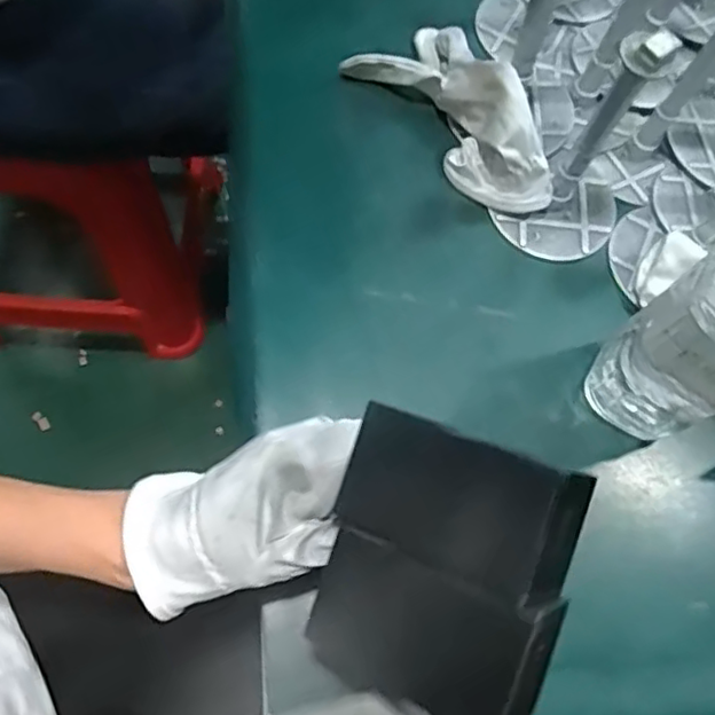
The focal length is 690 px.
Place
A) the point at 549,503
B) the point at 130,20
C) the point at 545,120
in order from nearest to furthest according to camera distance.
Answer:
the point at 549,503
the point at 545,120
the point at 130,20

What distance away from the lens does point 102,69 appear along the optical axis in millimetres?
633

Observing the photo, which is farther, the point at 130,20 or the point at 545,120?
the point at 130,20

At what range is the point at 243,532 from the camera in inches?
12.91

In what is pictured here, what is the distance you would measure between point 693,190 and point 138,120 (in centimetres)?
48.7

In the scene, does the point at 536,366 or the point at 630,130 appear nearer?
the point at 536,366

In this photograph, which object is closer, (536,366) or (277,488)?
(277,488)

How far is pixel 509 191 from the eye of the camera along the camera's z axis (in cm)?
48.7

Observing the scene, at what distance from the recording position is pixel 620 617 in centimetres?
41.4

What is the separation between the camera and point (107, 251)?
3.184ft

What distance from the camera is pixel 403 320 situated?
18.05 inches

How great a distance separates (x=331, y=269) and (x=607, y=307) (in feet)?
0.625

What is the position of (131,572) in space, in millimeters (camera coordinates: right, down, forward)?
(-111, 105, 339)

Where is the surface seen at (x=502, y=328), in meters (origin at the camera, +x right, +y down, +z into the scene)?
(0.097, -0.020, 0.462)

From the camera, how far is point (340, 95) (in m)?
0.517

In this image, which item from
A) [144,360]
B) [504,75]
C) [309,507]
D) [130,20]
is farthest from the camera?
[144,360]

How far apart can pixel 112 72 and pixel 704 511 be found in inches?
23.82

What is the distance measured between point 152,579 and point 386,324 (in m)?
0.212

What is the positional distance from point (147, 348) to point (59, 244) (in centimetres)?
32.2

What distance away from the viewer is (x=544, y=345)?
0.459 meters

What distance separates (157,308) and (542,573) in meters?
0.926

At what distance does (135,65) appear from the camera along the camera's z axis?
2.092ft

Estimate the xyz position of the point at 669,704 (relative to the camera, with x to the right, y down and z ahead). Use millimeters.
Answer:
(177, 197, 393)
